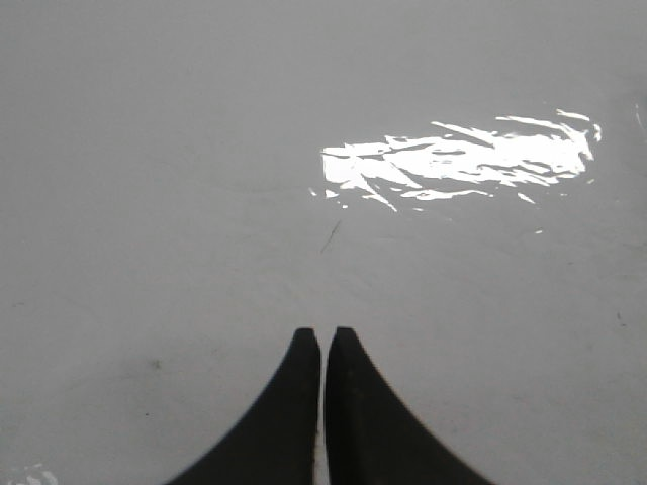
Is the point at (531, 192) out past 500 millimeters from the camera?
no
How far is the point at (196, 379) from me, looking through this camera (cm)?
18.9
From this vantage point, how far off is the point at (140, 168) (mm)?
223
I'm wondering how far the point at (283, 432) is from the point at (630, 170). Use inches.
8.8
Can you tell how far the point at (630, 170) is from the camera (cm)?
23.1
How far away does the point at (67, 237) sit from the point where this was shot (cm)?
21.0
